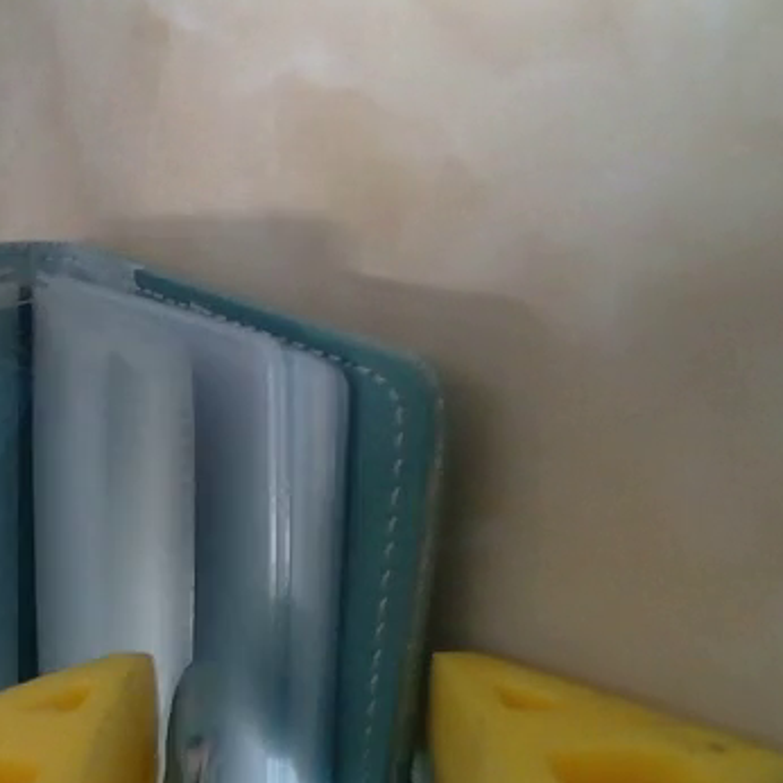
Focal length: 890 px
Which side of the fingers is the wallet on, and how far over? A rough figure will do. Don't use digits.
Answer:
Left by thirty-five millimetres.
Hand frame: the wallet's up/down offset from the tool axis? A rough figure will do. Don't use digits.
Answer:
Up by six millimetres.
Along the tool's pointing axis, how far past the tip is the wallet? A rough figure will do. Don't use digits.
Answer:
Thirty-eight millimetres.
